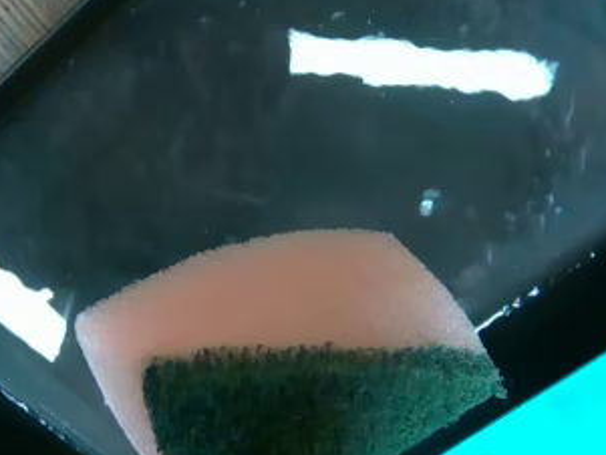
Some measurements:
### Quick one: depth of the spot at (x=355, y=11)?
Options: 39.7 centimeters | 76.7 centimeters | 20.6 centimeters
20.6 centimeters

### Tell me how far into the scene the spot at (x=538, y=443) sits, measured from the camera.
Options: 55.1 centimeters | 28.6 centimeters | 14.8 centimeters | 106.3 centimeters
28.6 centimeters

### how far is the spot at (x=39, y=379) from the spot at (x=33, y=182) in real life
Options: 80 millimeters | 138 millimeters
80 millimeters

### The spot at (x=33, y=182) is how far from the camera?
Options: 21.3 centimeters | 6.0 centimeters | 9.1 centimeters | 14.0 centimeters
21.3 centimeters

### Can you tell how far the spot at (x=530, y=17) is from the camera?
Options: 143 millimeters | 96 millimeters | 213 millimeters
213 millimeters

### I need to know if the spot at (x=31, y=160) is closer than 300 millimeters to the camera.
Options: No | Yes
Yes

